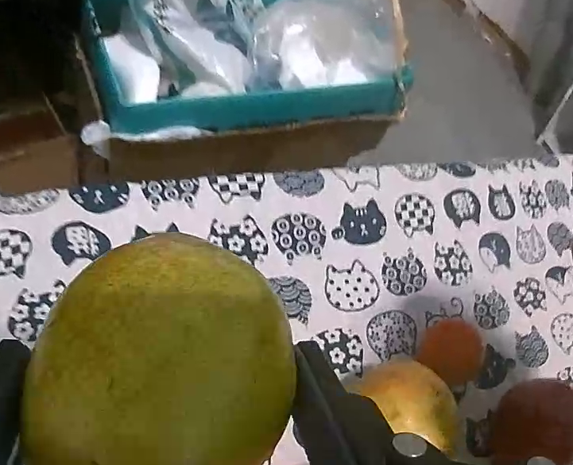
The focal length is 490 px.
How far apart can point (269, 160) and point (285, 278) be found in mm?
241

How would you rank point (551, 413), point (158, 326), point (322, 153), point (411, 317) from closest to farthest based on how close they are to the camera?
point (158, 326) → point (551, 413) → point (411, 317) → point (322, 153)

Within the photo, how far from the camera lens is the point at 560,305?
0.393 meters

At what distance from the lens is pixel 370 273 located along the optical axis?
0.348m

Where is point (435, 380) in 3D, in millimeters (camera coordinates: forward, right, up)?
(253, 85, -80)

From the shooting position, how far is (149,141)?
432 mm

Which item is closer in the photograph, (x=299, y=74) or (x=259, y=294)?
(x=259, y=294)

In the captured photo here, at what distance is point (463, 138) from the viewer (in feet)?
3.784

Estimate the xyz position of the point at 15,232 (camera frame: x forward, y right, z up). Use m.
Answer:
(0.262, -0.162, -0.001)

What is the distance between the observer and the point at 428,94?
123.5 centimetres

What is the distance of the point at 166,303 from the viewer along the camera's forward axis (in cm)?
9.1

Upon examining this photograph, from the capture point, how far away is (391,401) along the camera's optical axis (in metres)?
0.239

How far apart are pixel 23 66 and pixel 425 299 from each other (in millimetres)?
581

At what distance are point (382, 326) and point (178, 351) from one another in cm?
26.4

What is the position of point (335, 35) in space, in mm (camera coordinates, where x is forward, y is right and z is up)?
(515, 64, 217)

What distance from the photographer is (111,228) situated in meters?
0.293

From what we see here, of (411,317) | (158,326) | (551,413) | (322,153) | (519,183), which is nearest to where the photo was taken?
(158,326)

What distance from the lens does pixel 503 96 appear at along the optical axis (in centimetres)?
136.0

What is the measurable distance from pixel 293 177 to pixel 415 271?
0.116m

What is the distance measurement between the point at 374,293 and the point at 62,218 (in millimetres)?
216

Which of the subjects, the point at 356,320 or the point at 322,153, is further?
the point at 322,153

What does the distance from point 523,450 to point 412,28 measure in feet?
4.789

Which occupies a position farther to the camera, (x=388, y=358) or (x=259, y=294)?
(x=388, y=358)
